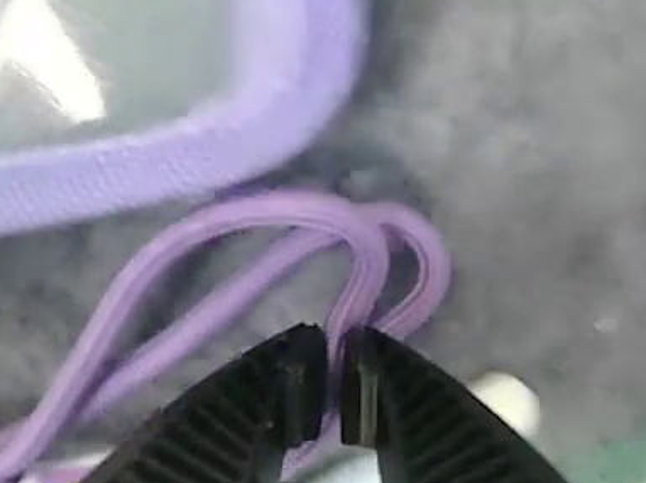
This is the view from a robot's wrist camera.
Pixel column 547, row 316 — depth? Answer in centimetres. Around 14.2 centimetres.
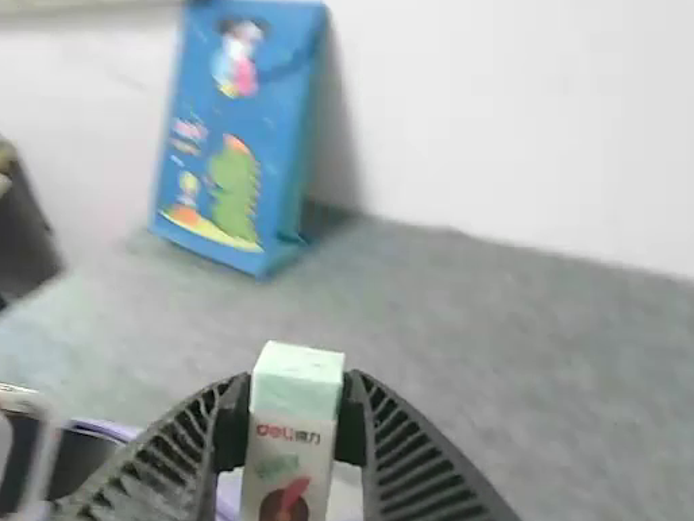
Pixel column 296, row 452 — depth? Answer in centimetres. Around 12.3 centimetres.
